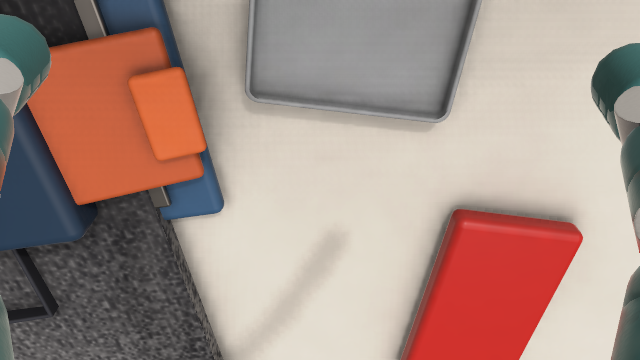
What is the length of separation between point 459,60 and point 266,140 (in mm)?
124

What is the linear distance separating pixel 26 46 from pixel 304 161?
0.719 ft

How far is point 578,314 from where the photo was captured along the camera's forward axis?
390mm

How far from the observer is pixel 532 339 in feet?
1.326

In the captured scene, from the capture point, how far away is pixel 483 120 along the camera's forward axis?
0.994 ft

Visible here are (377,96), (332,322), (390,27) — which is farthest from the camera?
(332,322)

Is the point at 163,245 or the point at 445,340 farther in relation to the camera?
the point at 445,340

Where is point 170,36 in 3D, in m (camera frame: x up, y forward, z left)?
(0.078, 0.264, 0.081)

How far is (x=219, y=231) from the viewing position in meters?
0.344

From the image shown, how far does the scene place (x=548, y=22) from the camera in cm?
27.3

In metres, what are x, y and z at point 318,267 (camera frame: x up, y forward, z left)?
(-0.065, 0.361, 0.001)

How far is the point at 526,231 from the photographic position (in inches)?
12.75

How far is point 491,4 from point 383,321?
0.810 ft

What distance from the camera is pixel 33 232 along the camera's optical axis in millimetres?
283

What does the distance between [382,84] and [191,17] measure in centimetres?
11.4

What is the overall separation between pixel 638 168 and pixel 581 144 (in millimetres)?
256

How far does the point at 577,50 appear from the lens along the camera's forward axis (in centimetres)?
28.1

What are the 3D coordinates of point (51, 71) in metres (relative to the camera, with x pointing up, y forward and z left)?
(0.055, 0.248, 0.136)

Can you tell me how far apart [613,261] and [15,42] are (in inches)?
15.51

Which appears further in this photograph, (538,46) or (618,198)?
(618,198)

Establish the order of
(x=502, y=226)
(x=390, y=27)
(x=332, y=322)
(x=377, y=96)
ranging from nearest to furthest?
(x=390, y=27) → (x=377, y=96) → (x=502, y=226) → (x=332, y=322)

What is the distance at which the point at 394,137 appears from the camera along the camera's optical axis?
308 millimetres

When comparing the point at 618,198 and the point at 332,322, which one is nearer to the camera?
the point at 618,198
